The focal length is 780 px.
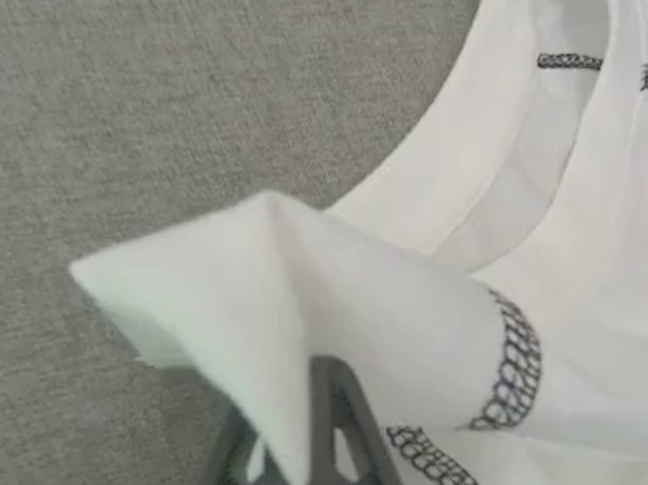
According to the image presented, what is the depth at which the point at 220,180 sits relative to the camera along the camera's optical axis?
0.545ft

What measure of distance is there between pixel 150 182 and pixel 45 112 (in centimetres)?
2.5

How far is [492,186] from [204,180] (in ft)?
0.223

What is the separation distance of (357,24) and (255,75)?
1.40 inches

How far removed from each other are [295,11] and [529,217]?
7.6cm

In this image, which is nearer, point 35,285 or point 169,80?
point 35,285

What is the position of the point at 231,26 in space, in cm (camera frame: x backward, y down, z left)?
(-18.6, -5.1, 2.2)

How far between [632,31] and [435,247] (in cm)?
9.9

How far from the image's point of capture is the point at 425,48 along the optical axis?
206 millimetres

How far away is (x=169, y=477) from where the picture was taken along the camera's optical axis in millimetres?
139

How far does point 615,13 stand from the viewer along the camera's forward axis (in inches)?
8.50

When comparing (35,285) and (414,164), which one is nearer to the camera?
(35,285)

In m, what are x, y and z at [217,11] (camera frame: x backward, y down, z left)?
(-0.186, -0.054, 0.025)

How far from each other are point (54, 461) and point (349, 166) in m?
0.089

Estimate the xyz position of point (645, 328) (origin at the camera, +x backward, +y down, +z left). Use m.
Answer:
(-0.174, 0.019, -0.072)

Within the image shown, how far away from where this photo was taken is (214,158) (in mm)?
168

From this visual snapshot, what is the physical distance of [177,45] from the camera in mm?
178

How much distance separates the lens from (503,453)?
0.149m

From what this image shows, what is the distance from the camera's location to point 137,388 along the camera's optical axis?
0.143m

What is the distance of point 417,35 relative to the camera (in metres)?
0.208
